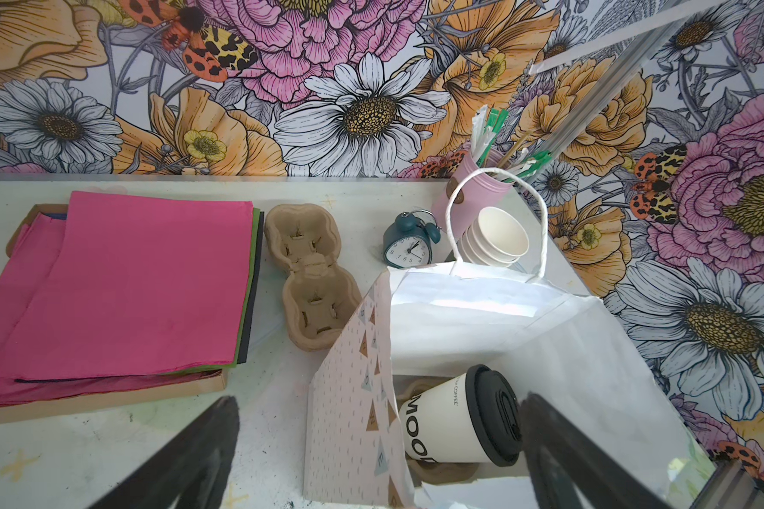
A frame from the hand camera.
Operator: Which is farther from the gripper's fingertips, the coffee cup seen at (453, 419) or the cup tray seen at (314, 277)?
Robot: cup tray
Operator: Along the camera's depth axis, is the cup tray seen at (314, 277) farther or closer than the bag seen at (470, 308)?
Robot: farther
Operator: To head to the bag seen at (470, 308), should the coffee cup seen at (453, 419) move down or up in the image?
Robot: up
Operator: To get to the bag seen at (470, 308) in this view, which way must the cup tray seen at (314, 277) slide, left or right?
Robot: right
